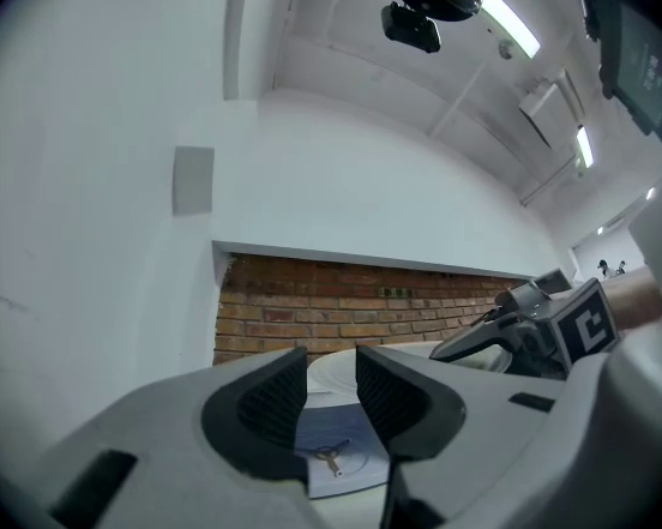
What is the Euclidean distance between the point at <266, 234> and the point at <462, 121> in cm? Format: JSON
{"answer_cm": 254.2}
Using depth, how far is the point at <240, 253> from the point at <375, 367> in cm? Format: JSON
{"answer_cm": 76.1}
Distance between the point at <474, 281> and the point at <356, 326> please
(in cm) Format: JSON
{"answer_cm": 98.0}
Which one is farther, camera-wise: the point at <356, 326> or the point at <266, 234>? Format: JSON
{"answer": "point at <356, 326>"}
